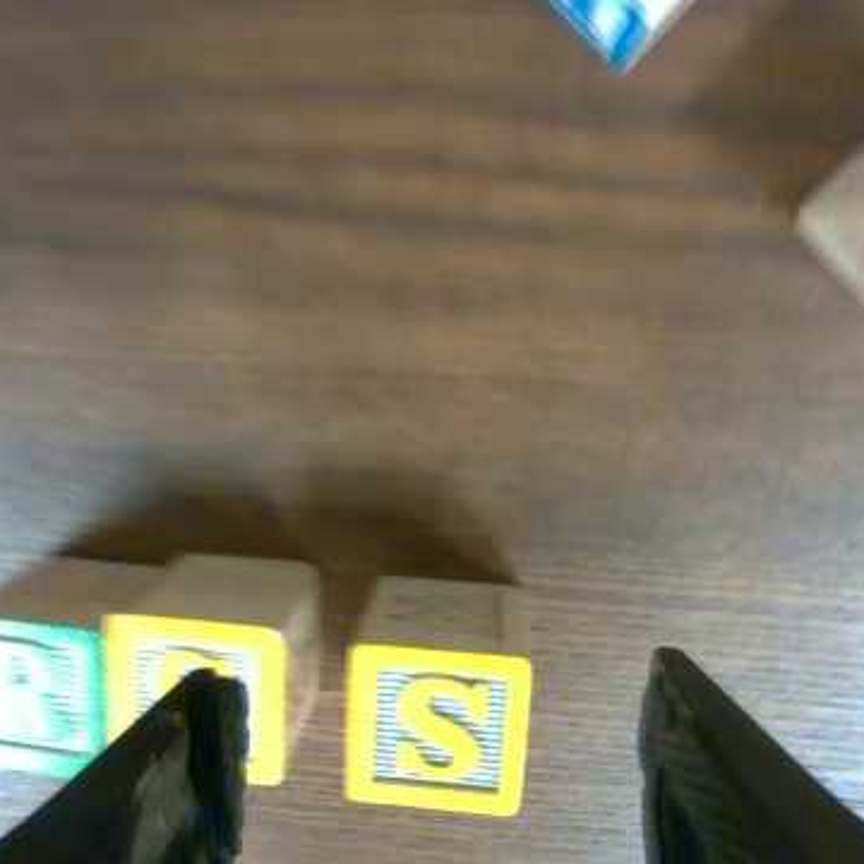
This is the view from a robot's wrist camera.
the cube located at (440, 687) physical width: 3.1 cm.
